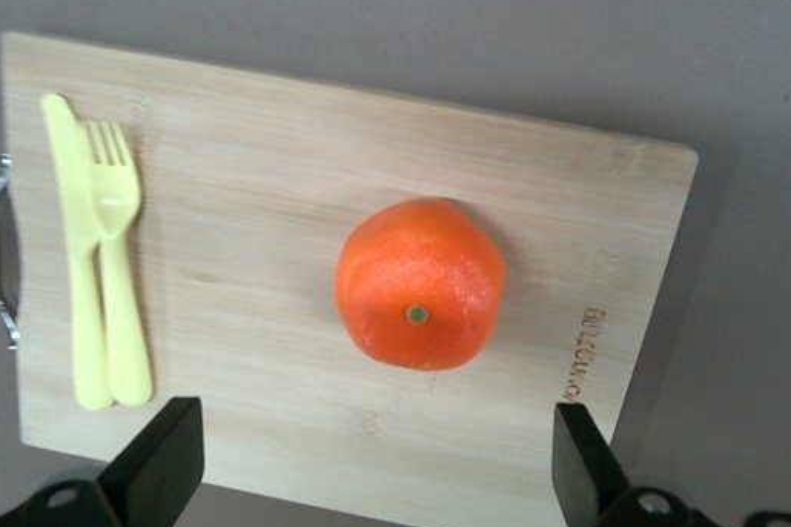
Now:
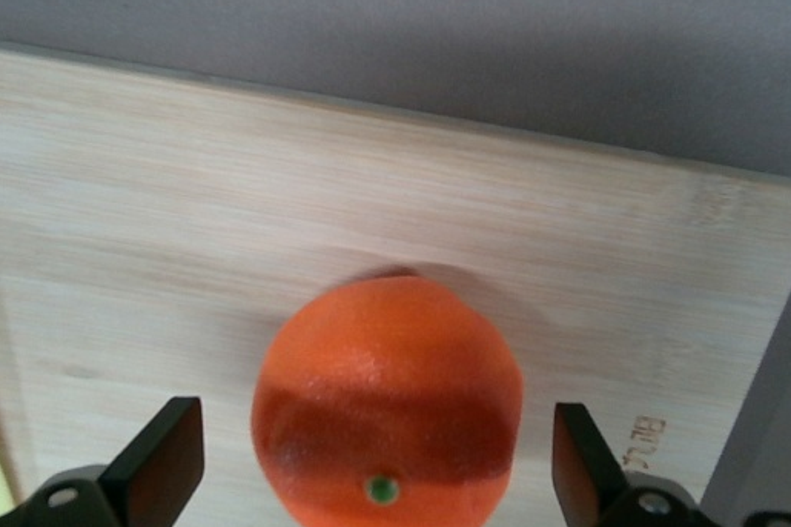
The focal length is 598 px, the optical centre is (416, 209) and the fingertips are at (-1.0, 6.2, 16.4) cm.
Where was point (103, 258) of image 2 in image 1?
[231, 196]
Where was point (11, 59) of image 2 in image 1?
[186, 64]
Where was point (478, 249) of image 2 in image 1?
[477, 188]
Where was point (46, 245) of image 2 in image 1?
[195, 186]
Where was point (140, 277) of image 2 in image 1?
[254, 208]
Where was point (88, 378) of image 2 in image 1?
[211, 282]
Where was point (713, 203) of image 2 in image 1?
[626, 157]
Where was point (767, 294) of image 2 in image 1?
[666, 219]
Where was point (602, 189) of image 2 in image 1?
[556, 148]
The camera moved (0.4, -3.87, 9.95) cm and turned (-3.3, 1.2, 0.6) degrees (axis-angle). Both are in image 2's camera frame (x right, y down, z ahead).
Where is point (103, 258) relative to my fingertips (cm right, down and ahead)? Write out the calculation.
Same point in image 1: (231, 196)
Lens distortion: small
With the camera's turn undone = (231, 196) rotated by (3.3, -1.2, -0.6) degrees = (216, 163)
Parallax in x = 216 - 103 = 113 px
Pixels from centre = 216 - 416 = -200 px
Depth = (focal length * move right - pixels from centre * move ahead) / parallax = (598 * 0.4 - (-200) * 9.95) / 113 = (239.2 - (-1990)) / 113 = 2229.2 / 113 = 19.7 cm
Right of the camera = (x - centre x) * depth / focal length = (103 - 416) * 19.7 / 598 = -10.3 cm
Down from the camera = (y - centre y) * depth / focal length = (258 - 209) * 19.7 / 598 = 1.6 cm
From the fingertips = (right, down, depth) - fingertips = (-10.3, 1.6, 19.7) - (-1.0, 6.2, 16.4) = (-9.3, -4.6, 3.3) cm
Would the fingertips close on that exact spot? no
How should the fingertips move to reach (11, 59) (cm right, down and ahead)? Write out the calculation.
Same point in image 1: (186, 64)
Lens distortion: small
With the camera's turn undone = (186, 64) rotated by (3.3, -1.2, -0.6) degrees = (166, 28)
Parallax in x = 166 - 11 = 155 px
Pixels from centre = 166 - 416 = -250 px
Depth = (focal length * move right - pixels from centre * move ahead) / parallax = (598 * 0.4 - (-250) * 9.95) / 155 = (239.2 - (-2487.5)) / 155 = 2726.7 / 155 = 17.6 cm
Right of the camera: about -12.1 cm
Down from the camera: about -4.5 cm
From the fingertips = (right, down, depth) - fingertips = (-12.1, -4.5, 17.6) - (-1.0, 6.2, 16.4) = (-11.1, -10.7, 1.2) cm
Would the fingertips close on that exact spot? no
